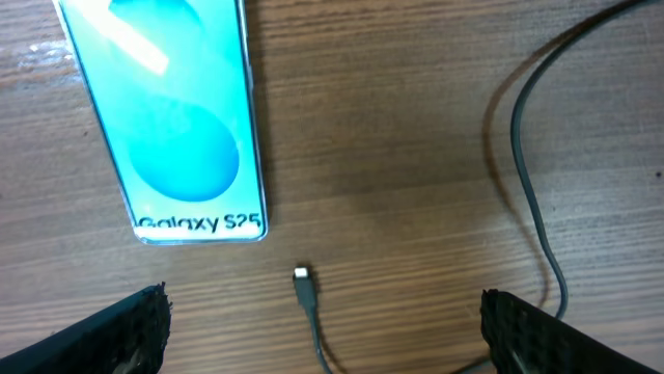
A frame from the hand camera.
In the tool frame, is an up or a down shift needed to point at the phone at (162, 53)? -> up
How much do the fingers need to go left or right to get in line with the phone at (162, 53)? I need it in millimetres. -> left: 69
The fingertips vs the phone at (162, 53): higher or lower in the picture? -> lower
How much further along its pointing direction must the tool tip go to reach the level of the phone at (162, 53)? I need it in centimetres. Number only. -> 7.7
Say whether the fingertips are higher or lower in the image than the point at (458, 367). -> higher
